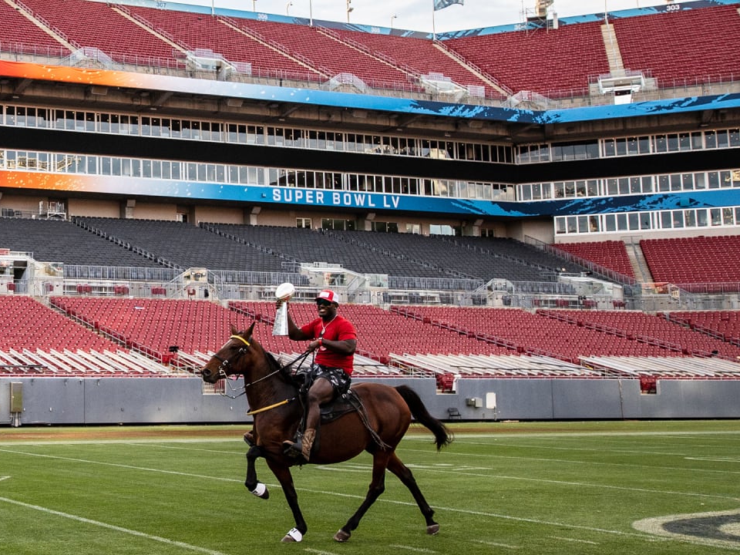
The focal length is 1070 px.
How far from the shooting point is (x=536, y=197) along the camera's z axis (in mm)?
74756

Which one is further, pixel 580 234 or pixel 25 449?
pixel 580 234

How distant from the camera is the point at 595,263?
6933 centimetres

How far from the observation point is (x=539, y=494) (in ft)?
47.9

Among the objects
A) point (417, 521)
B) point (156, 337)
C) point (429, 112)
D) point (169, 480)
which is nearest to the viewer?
point (417, 521)

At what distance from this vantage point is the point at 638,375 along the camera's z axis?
148 feet

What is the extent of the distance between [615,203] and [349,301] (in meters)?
25.5

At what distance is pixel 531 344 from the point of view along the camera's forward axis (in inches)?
2023

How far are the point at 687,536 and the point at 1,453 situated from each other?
50.7 ft

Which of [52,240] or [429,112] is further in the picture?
[429,112]

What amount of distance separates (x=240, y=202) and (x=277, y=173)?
3.16 m

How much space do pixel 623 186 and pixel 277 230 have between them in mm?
24263

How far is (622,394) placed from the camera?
4198 cm

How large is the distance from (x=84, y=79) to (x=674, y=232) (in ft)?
130

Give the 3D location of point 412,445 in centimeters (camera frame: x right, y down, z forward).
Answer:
(99, 398, 2517)

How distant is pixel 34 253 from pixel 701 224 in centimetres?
4341

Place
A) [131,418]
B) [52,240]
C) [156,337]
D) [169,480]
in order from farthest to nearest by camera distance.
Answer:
[52,240]
[156,337]
[131,418]
[169,480]

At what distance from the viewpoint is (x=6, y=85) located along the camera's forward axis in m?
59.7

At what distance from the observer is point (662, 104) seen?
227ft

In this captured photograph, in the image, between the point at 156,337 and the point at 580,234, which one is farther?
the point at 580,234

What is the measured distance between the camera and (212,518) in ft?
40.1

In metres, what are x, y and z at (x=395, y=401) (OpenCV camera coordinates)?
(0.29, 1.37, 11.83)

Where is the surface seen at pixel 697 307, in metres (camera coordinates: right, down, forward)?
(19.33, 1.80, 62.17)
